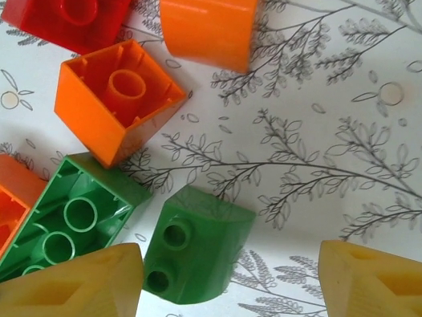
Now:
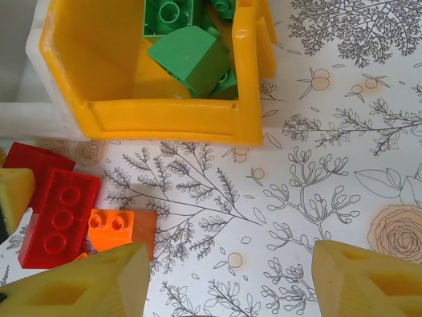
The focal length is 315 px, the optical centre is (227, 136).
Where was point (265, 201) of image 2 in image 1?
out of view
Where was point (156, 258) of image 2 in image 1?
[253, 72]
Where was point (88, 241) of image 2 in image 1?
[128, 26]
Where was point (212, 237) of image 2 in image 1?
[358, 54]
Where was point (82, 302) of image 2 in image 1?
on the gripper
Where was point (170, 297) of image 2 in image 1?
[270, 133]
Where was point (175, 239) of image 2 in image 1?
[292, 46]
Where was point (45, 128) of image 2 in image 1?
out of view
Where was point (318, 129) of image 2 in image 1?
out of view
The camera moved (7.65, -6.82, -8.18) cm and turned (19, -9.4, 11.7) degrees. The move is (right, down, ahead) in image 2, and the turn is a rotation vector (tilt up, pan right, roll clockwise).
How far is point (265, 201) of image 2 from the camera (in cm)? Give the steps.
In image 1: out of view, so can't triangulate
Estimated depth ≈ 19.4 cm
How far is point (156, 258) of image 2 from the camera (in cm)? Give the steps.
In image 1: (253, 72)
Lens distortion: small
Without the rotation = (253, 72) rotated by (-19, 9.4, -11.7) degrees = (303, 167)
Parallax in x = 303 − 156 = 147 px
Pixels from centre = 303 − 227 = 76 px
Depth = (focal length × move right − pixels from centre × move ahead) ÷ parallax = (315 × 7.65 − 76 × (-8.18)) ÷ 147 = (2409.75 − (-621.68)) ÷ 147 = 3031.43 ÷ 147 = 20.6 cm
